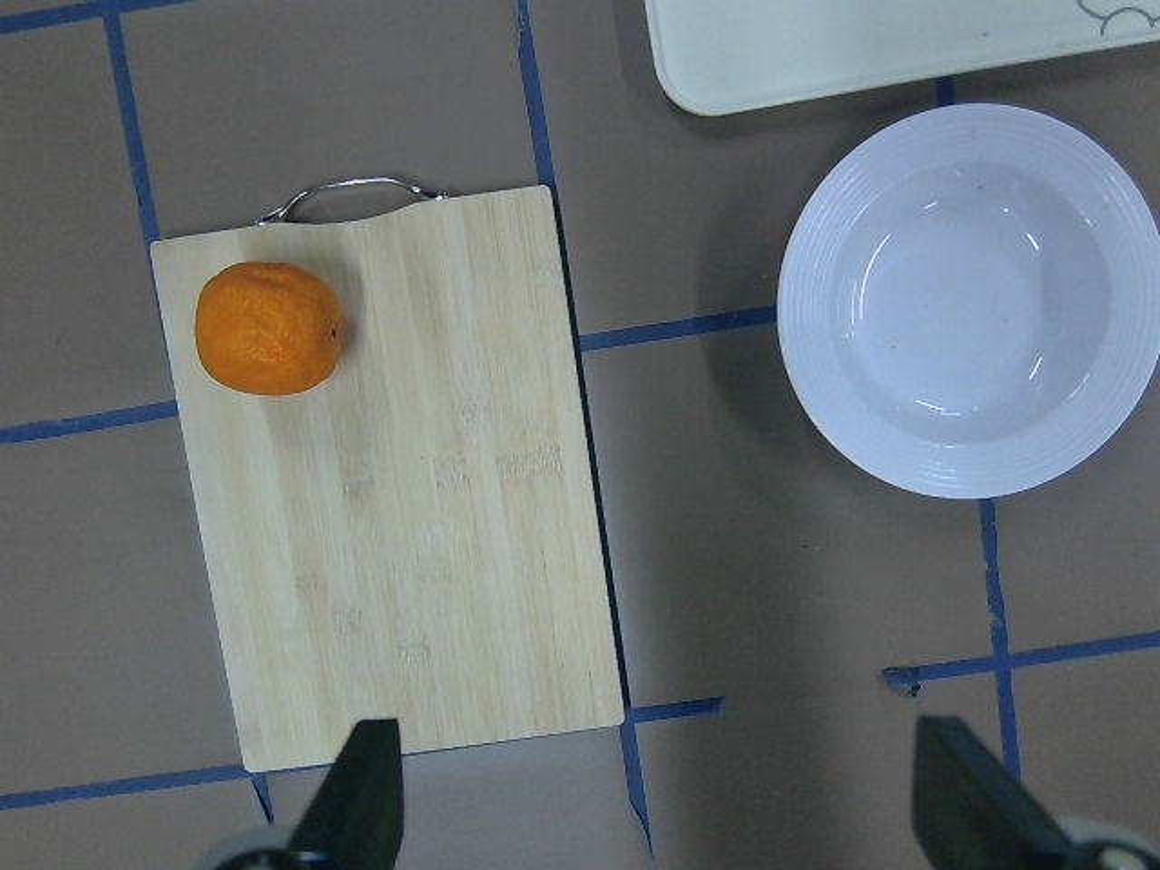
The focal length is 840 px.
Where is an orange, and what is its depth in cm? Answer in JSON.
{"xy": [269, 328], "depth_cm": 44.1}
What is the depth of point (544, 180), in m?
0.501
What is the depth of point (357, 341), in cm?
50.6
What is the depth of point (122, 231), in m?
0.507
